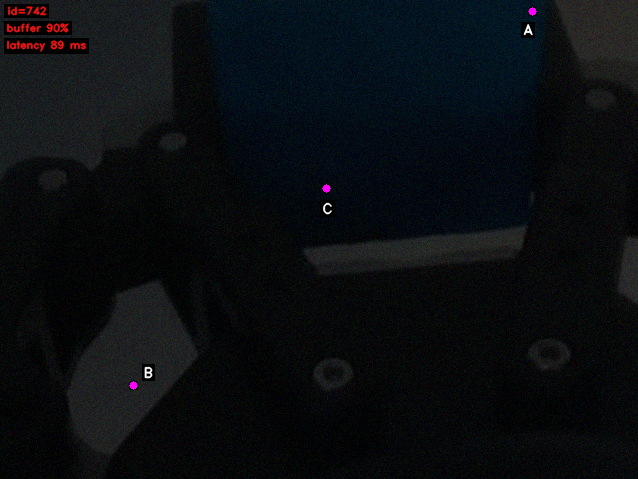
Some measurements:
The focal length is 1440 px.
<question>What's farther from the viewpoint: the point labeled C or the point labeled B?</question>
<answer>point labeled B</answer>
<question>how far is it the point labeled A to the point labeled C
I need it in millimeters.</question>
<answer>39</answer>
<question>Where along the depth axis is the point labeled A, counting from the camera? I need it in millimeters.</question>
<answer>191</answer>
